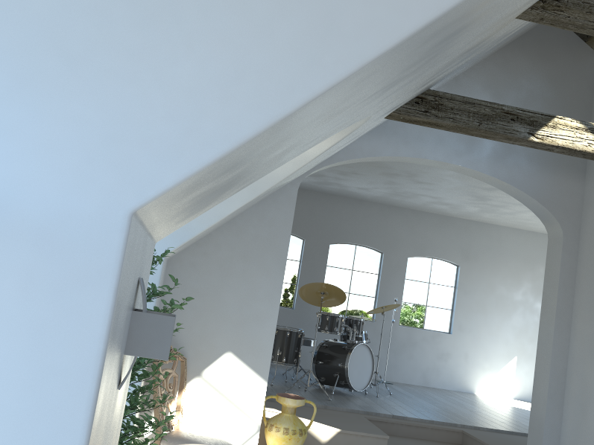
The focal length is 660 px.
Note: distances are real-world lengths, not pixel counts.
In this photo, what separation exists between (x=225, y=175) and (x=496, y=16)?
1.17 meters

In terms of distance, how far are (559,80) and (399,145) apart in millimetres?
1776

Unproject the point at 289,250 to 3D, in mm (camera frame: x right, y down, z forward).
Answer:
(-127, 469, 11169)

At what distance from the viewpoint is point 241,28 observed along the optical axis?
1332 millimetres

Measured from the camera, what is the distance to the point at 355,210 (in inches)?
446

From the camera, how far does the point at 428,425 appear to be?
7617 millimetres

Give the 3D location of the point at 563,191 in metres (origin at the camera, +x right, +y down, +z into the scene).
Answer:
(2.53, -0.30, 6.34)

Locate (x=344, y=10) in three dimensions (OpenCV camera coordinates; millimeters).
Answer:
(97, -433, 1337)

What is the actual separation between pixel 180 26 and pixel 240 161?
426 mm

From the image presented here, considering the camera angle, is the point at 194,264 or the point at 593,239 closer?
the point at 194,264

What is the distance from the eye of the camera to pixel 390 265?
11.4 metres

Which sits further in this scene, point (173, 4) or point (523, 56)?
point (523, 56)

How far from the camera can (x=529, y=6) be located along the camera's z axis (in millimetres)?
2829

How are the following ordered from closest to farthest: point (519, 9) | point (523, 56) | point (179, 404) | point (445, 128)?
1. point (519, 9)
2. point (445, 128)
3. point (179, 404)
4. point (523, 56)

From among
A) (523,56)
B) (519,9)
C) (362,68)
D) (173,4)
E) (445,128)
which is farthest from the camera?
(523,56)

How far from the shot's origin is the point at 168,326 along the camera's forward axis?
194 cm

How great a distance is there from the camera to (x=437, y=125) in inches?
194

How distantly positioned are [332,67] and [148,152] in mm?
422

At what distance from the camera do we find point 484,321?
11.6 metres

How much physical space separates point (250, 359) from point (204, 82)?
4.59 meters

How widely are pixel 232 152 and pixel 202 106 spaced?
12 cm

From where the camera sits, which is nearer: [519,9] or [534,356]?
[519,9]

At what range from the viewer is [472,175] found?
639 centimetres
